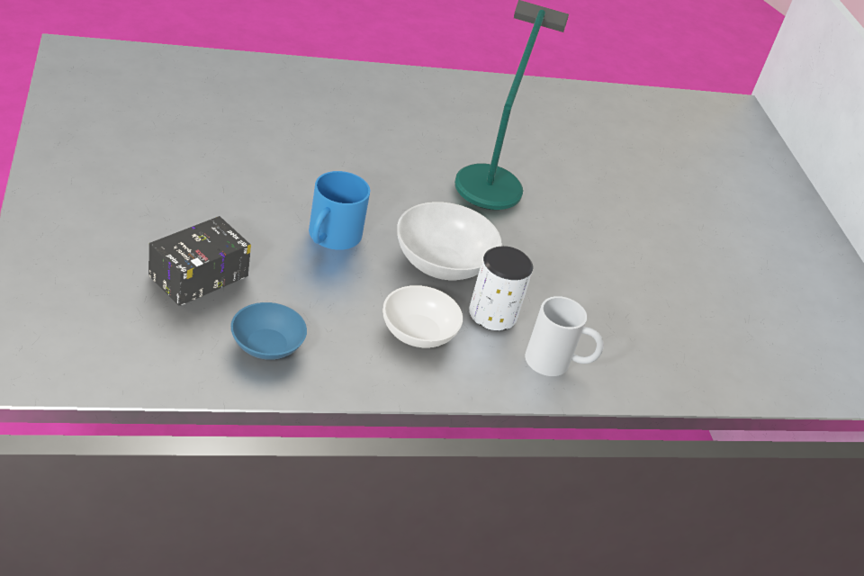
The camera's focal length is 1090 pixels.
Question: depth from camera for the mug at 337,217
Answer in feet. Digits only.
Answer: 5.4

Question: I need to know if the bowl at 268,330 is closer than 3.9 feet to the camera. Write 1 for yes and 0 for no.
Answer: 0

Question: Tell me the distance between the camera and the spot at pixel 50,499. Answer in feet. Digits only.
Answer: 3.0

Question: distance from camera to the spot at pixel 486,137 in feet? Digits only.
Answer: 6.6

